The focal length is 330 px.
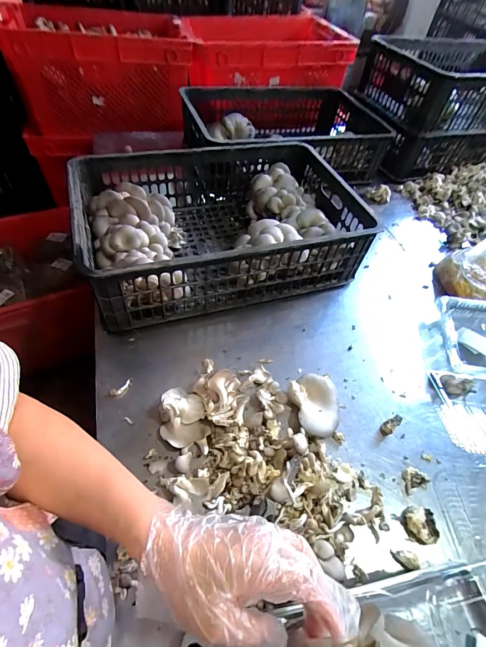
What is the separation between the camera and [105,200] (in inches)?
29.08

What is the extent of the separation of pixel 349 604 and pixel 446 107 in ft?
3.73

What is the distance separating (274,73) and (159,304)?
997 millimetres

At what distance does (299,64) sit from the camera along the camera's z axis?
43.11 inches

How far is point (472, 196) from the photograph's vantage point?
97.4 cm

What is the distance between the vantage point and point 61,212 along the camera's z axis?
1.12 meters

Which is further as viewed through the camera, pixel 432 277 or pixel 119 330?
pixel 432 277

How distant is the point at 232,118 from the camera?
1.04 meters

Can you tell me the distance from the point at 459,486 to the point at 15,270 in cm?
135.8

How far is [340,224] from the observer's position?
2.530 feet

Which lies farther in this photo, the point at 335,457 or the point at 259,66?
the point at 259,66

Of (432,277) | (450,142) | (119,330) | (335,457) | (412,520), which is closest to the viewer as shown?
(412,520)

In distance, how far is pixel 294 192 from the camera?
81.0 centimetres

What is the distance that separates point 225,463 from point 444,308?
0.57 m

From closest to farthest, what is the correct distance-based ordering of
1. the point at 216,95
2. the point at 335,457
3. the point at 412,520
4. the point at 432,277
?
the point at 412,520 < the point at 335,457 < the point at 432,277 < the point at 216,95

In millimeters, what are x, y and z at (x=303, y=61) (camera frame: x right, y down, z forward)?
(201, -871, 1085)

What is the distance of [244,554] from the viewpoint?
248mm

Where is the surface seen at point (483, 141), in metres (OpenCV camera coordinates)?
(0.768, -0.581, 1.042)

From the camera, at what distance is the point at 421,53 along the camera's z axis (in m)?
1.03

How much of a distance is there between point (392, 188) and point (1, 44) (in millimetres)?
1549

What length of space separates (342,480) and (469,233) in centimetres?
76.7

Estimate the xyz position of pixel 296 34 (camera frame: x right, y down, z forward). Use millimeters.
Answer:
(180, -978, 1101)

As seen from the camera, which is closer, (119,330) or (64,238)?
(119,330)
